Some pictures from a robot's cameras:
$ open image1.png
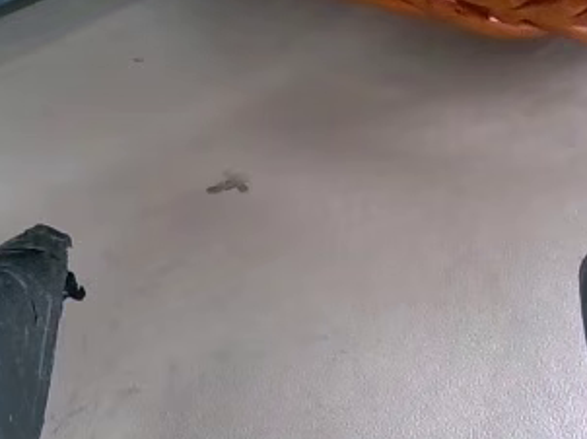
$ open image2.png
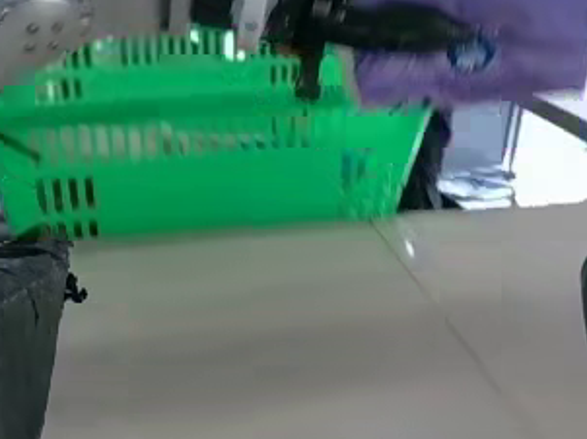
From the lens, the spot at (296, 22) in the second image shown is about 348 millimeters away.
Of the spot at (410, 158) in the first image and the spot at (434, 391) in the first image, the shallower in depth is the spot at (434, 391) in the first image.
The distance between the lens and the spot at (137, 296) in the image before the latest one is 141 millimeters.
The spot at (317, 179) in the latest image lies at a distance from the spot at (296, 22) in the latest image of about 316 millimeters.
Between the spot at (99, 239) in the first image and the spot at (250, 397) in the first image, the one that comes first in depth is the spot at (250, 397) in the first image.
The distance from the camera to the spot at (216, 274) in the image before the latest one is 146 millimeters.
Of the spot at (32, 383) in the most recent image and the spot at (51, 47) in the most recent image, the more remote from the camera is the spot at (51, 47) in the most recent image.
